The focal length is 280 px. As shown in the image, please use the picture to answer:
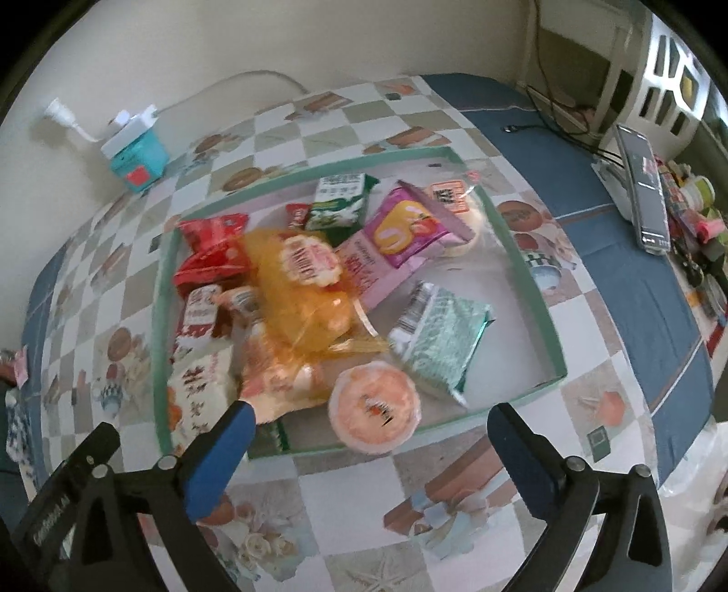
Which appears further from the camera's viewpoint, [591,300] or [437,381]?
[591,300]

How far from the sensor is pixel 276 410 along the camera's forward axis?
150 millimetres

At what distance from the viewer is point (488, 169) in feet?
0.829

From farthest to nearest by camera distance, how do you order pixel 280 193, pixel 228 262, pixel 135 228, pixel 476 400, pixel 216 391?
1. pixel 135 228
2. pixel 280 193
3. pixel 228 262
4. pixel 476 400
5. pixel 216 391

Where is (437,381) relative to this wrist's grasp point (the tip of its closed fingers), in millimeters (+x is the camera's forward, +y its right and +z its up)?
(25, 38, 2)

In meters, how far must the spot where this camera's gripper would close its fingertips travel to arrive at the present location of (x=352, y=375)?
0.023

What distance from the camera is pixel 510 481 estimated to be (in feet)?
0.490

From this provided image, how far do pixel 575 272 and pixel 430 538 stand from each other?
24.4cm

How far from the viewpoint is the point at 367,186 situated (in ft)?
0.743

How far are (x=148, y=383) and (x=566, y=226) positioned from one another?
0.438 meters

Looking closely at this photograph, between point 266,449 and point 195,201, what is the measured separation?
0.997ft

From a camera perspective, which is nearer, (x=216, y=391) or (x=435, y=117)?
(x=216, y=391)

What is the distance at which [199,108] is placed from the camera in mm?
304

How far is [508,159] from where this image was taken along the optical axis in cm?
25.9

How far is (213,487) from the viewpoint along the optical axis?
66 mm

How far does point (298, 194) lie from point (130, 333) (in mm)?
236

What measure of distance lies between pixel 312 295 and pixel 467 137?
291mm

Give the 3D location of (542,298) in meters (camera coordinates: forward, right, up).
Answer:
(0.165, 0.119, 0.015)

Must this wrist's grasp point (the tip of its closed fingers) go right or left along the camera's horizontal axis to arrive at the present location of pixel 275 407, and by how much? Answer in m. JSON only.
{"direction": "left", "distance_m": 0.055}

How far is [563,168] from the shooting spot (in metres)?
0.253

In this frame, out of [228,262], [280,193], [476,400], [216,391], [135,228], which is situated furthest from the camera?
[135,228]

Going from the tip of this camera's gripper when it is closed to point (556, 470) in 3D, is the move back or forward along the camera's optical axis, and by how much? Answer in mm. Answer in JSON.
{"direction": "back", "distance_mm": 71}

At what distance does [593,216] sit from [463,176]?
0.187m

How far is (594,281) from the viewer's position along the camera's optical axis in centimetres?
19.7

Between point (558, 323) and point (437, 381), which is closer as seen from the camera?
point (437, 381)

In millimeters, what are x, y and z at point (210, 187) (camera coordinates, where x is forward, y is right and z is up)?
(287, -202, 170)

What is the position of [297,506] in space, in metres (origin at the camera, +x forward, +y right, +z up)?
(0.158, -0.049, -0.127)
